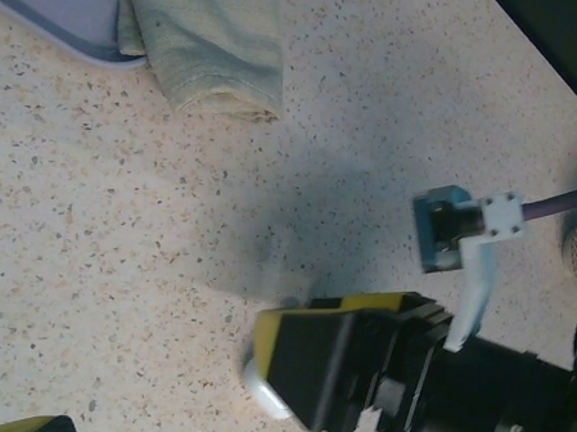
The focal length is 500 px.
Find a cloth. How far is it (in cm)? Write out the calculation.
Pixel: (201, 10)
Edge pixels: (118, 36), (279, 36)
Size in the image = 279 - 118 = 161 px
Actual size ≈ 8.7 cm
Distance from the camera = focal length · actual size / size in the image = 500 · 8.7 / 161 = 27.0 cm
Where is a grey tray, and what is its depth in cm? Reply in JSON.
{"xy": [72, 10], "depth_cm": 22.9}
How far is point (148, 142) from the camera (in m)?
0.260
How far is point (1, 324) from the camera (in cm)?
22.0
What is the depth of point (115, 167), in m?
0.250
